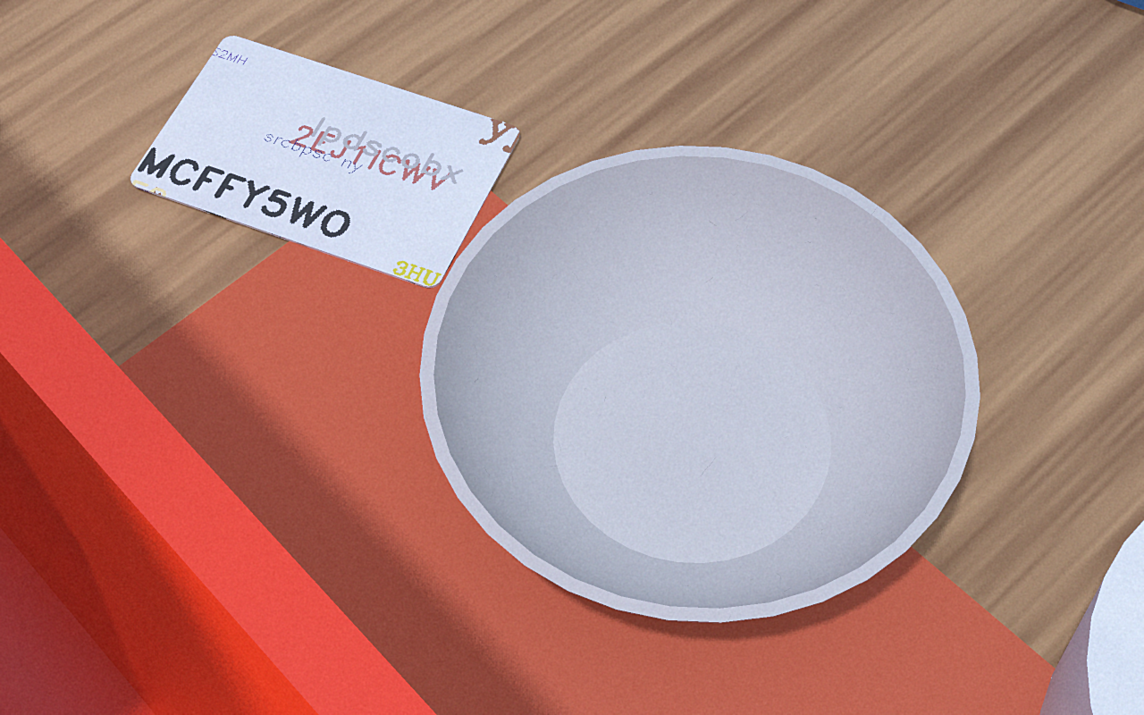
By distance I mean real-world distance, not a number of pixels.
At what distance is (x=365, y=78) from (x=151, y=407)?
26.2 centimetres

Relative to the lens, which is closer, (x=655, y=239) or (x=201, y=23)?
(x=655, y=239)

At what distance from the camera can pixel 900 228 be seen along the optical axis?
425mm

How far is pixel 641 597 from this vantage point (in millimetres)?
393

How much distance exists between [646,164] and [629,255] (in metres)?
0.02

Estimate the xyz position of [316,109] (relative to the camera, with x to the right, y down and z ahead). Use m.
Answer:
(-0.066, -0.064, 0.489)

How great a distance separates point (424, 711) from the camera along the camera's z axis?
8.75 inches

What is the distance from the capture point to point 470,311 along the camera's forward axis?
423 mm

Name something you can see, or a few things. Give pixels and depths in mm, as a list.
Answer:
- bowl [700,383]: 440 mm

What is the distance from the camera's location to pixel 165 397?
0.44 meters

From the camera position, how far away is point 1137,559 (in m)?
0.37

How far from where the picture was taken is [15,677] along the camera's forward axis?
1.323 ft

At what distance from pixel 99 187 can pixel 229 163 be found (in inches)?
1.31

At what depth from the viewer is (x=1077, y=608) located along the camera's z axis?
41.6cm

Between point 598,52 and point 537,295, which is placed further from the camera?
point 598,52

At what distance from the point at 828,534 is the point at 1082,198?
124mm

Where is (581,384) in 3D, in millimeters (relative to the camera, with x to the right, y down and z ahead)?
(2, 6, 440)

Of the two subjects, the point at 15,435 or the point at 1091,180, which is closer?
the point at 15,435
